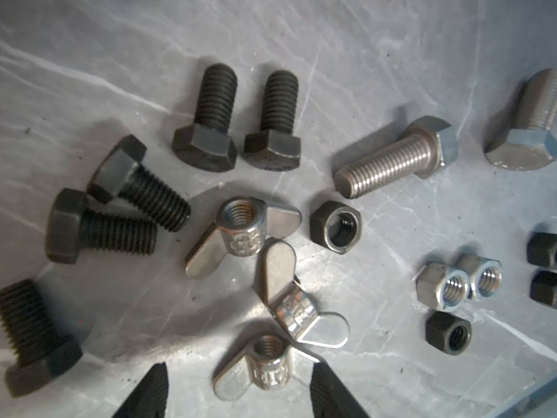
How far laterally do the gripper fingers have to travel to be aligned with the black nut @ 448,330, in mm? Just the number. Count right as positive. +119
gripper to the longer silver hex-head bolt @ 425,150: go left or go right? right
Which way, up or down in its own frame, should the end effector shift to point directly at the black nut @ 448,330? down
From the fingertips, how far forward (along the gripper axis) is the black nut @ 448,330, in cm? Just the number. 4.5
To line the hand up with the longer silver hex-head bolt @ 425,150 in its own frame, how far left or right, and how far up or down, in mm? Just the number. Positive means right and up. [+84, +65]
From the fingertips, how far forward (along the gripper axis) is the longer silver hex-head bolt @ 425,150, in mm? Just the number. 56
